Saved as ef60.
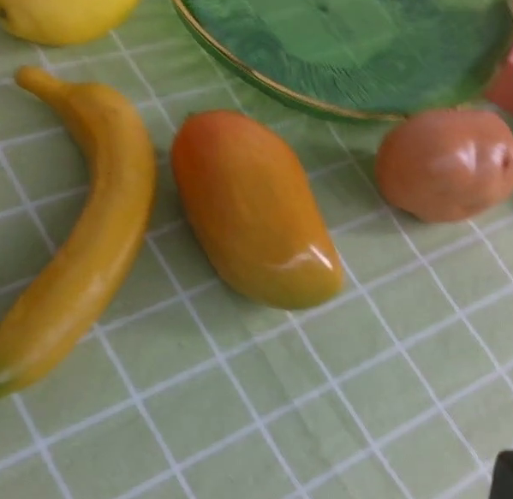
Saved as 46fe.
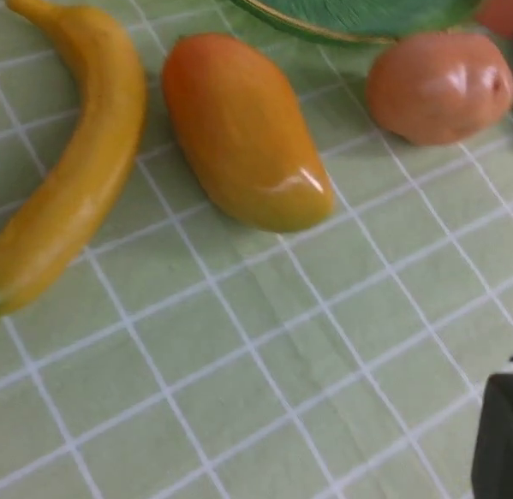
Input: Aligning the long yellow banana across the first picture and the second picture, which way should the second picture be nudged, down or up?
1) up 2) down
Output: 2) down
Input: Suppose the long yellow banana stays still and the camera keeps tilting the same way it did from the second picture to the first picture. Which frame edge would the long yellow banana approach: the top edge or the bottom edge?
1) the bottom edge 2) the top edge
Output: 1) the bottom edge
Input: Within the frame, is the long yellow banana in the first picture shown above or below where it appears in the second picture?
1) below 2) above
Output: 1) below
